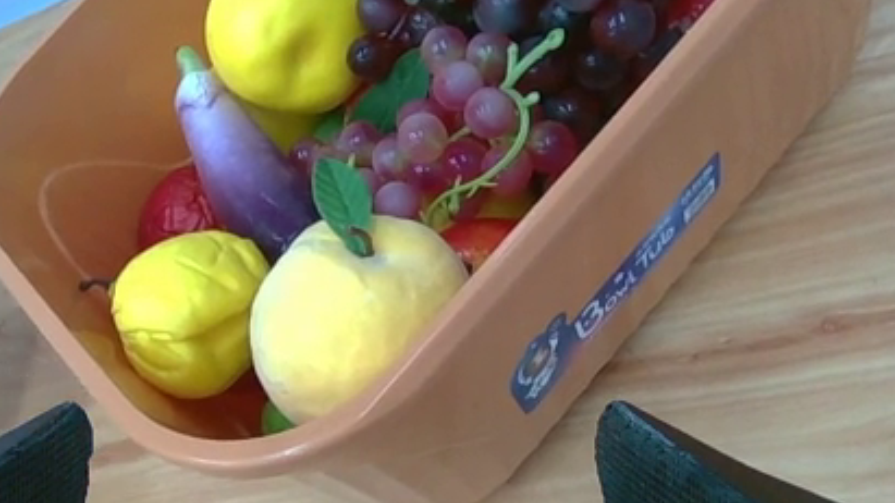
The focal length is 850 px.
If someone looked at this image through the back of the sheet, on which side of the lemon @ column 279, row 18 would they see the printed label @ column 545, row 360, right or left? -> left
If the gripper drifted off the printed label @ column 545, row 360 and ended up over the lemon @ column 279, row 18, which way did it drift, left or right? -> left
If the left and right halves of the photo were swapped, would the part of the orange bin @ column 77, row 138 end up in the right half? -> yes
